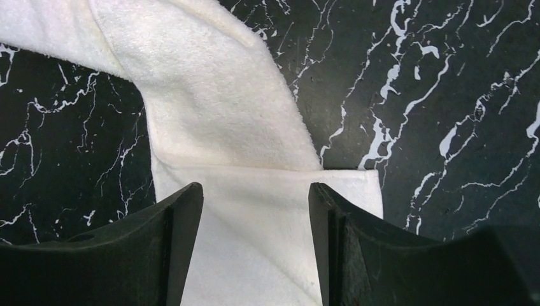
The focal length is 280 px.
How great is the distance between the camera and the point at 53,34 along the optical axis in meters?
0.21

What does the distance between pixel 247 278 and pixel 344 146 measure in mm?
146

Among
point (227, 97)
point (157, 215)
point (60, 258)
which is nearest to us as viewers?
point (60, 258)

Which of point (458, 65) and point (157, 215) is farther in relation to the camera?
point (458, 65)

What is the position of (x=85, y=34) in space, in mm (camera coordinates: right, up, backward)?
(-144, 95, -213)

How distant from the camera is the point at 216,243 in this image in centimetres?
24.7

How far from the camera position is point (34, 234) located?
25.3cm

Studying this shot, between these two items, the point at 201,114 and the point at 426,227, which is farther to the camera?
the point at 426,227

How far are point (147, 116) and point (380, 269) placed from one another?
0.721ft

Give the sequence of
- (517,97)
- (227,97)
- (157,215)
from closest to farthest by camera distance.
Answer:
(157,215)
(227,97)
(517,97)

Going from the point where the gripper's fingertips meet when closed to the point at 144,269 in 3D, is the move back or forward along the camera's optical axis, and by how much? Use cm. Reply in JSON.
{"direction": "back", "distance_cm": 7.1}

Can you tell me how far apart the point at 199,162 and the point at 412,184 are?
0.605 feet

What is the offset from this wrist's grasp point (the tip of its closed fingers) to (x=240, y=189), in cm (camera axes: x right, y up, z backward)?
(-1.6, -1.1, -7.8)

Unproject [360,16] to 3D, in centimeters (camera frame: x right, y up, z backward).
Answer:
(7.4, 11.4, -22.3)

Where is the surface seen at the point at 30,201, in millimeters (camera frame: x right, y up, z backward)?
(-219, -42, -249)

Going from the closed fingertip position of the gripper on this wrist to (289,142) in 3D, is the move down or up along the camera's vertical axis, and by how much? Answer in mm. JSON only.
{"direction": "up", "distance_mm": 28}

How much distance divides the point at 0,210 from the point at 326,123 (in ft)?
1.00

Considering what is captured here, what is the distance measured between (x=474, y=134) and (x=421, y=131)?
46 millimetres

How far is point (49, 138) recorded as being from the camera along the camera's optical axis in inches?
9.52

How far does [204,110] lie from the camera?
0.21m

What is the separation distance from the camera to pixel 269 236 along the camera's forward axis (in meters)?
0.24

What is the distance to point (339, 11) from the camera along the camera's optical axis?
22.3cm

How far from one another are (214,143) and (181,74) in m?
0.06

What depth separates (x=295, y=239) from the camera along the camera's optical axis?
24.3 centimetres

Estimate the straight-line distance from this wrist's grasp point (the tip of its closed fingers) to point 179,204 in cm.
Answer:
4.7

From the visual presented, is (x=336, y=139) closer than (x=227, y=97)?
No

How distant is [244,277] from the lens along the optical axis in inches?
9.84
